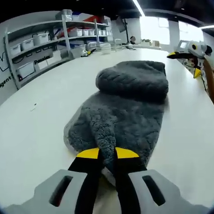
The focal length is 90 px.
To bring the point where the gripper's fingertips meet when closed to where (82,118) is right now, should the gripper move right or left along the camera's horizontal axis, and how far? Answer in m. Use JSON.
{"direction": "left", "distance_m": 0.036}

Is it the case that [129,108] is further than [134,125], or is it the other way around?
[129,108]

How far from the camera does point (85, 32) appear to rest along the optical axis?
2333mm

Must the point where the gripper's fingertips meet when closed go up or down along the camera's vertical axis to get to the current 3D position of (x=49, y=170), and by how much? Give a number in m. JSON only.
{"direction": "down", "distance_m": 0.052}

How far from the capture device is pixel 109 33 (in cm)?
376.6

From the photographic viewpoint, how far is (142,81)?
0.640ft

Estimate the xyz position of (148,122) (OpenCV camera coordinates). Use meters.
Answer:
(0.074, 0.028, 0.155)

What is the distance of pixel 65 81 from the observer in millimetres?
401

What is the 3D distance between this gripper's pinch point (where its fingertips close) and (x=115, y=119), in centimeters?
4.9

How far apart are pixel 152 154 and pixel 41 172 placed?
0.18 meters

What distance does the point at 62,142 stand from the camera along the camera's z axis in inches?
5.91

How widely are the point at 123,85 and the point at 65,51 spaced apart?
2745 mm

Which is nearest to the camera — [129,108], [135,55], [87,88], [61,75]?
[129,108]

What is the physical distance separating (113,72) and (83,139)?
0.549 ft

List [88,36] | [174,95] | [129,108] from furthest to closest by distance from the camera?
[88,36]
[174,95]
[129,108]

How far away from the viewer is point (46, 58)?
204.5cm

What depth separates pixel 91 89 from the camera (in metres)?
0.29

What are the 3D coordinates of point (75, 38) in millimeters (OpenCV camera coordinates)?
(-1135, -2427, 2598)

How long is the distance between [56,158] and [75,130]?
6.4 centimetres

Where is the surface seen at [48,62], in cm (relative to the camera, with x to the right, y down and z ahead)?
(-137.5, -103.4, 171.4)

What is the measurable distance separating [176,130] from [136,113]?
0.291ft

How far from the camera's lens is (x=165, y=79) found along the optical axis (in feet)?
0.65

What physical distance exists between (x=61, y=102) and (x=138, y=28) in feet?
21.31

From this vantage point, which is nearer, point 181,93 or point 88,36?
point 181,93

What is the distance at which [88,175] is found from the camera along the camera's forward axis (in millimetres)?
61

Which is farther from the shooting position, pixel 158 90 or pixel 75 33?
pixel 75 33

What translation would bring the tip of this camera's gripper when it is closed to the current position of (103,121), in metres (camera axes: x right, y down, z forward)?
(-0.003, -0.030, 0.015)
